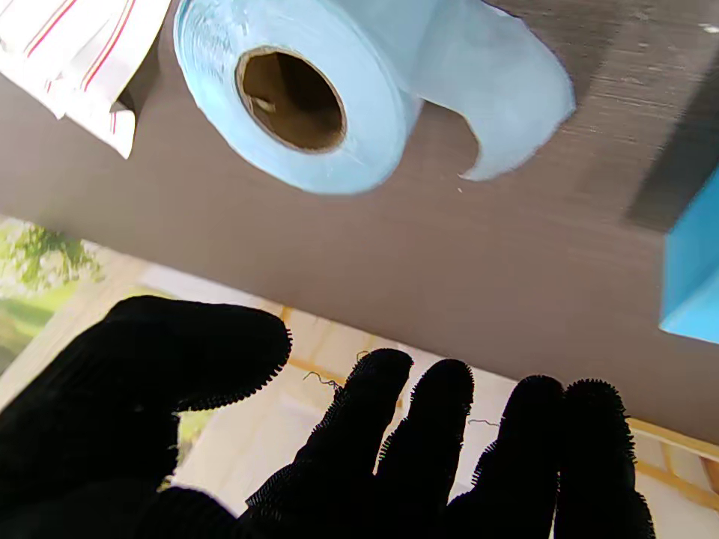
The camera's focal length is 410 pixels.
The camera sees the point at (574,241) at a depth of 0.24m.
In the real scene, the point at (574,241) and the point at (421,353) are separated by 0.25m, point to point.
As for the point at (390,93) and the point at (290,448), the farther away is the point at (290,448).
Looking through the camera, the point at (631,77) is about 0.16m away.
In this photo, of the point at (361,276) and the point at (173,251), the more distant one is the point at (173,251).
